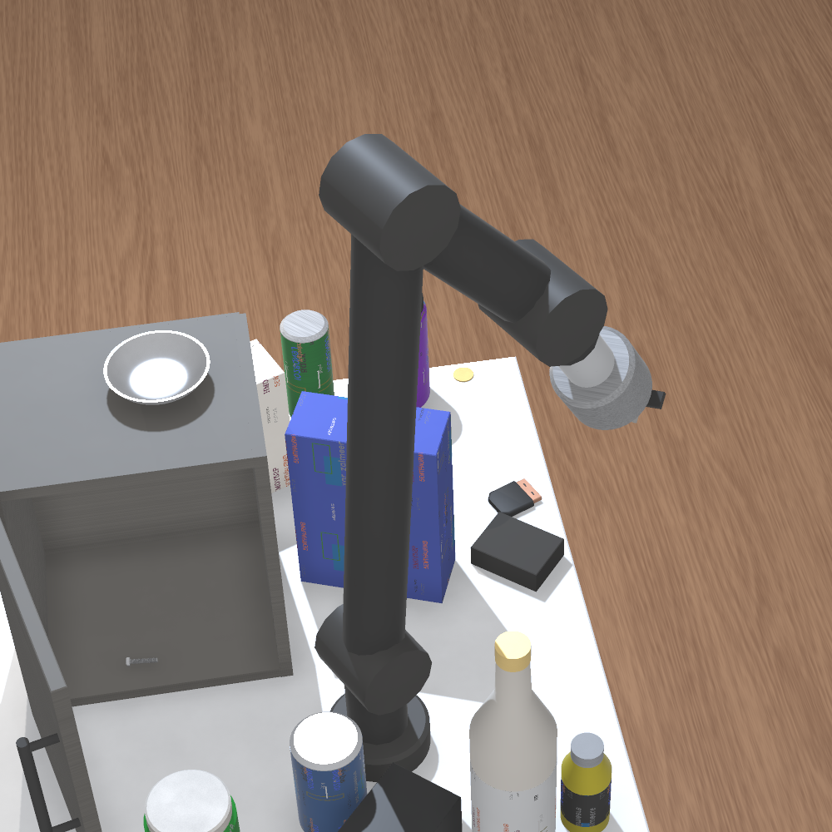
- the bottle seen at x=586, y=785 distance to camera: 1.9 m
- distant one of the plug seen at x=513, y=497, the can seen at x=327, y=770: the plug
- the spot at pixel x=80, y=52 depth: 4.1 m
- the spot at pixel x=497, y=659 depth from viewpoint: 1.7 m
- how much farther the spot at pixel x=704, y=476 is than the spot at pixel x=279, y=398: 1.0 m
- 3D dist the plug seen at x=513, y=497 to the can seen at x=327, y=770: 0.5 m
